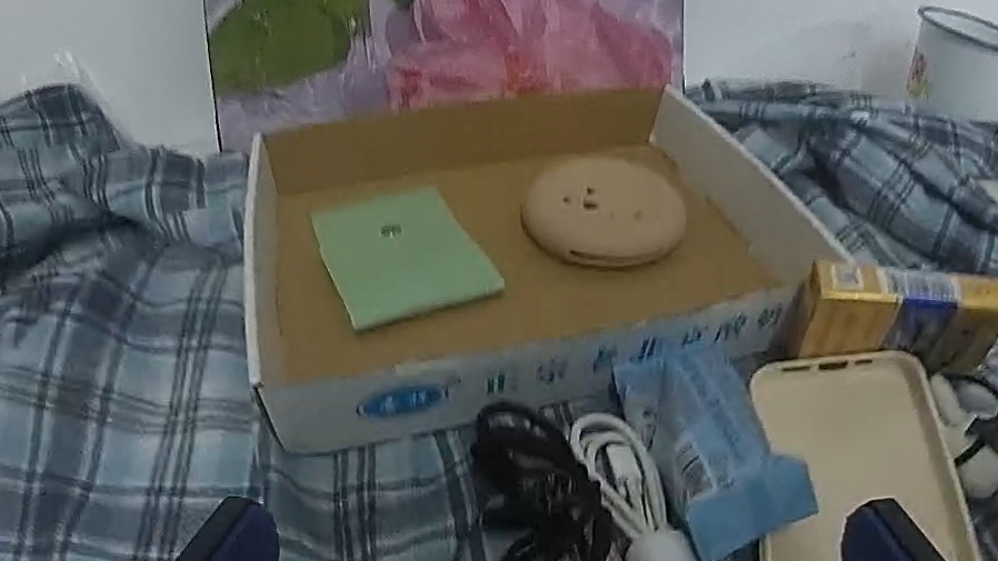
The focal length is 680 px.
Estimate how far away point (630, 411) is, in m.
0.244
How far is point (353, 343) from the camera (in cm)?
27.4
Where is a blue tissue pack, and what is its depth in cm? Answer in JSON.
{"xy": [730, 490], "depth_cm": 19.2}
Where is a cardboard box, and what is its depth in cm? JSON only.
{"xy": [311, 396], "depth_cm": 21.1}
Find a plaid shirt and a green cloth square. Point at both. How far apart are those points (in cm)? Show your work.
Plaid shirt: at (46, 420), depth ≈ 22.0 cm
Green cloth square: at (397, 254), depth ≈ 30.8 cm
Gap across the image ≈ 15.4 cm
Depth gap = 30.8 - 22.0 = 8.8 cm
Distance = √(gap across the image² + depth gap²) = √(15.4² + 8.8²) = 17.7 cm
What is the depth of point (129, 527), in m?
0.204
